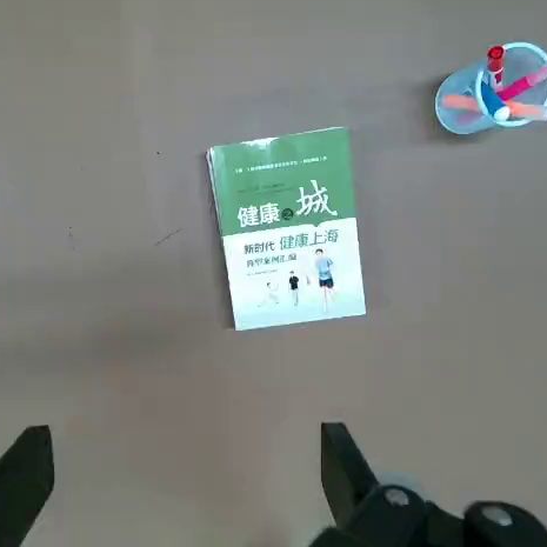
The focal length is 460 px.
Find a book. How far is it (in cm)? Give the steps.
Pixel: (282, 188)
Edges: (276, 137), (300, 322)
Span in the image = sqrt((300 - 276)^2 + (322 - 137)^2) = 187 px
Actual span: about 23.9 cm
Distance = focal length * actual span / span in the image = 460 * 23.9 / 187 = 58.8 cm
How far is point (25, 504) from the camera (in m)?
0.123
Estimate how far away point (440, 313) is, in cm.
64.5
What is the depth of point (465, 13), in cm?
58.6
